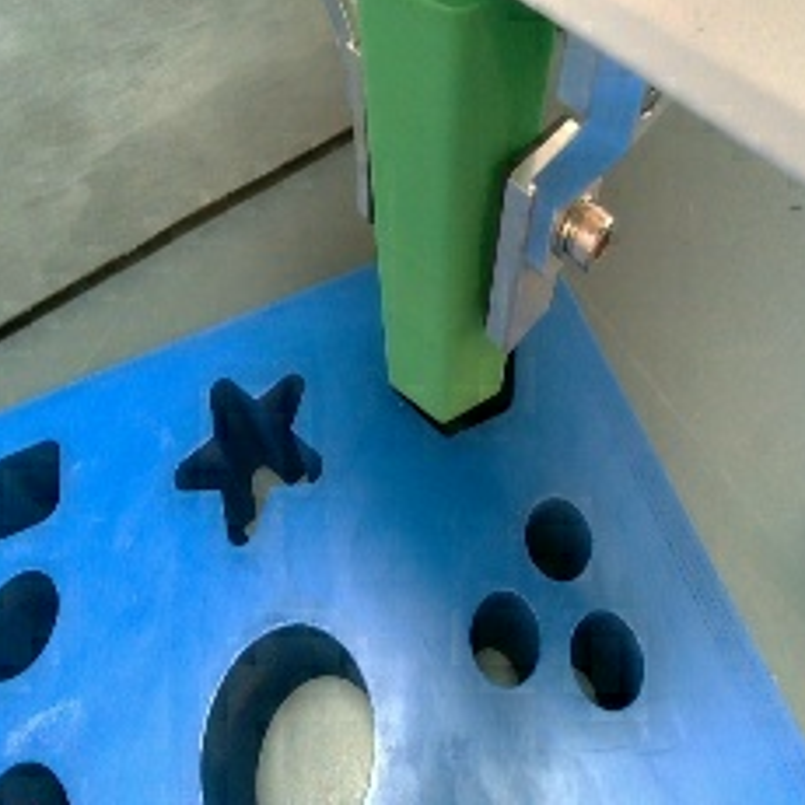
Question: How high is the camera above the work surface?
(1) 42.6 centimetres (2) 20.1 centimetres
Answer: 2

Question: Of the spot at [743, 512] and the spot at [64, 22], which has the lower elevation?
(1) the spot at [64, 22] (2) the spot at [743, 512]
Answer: 2

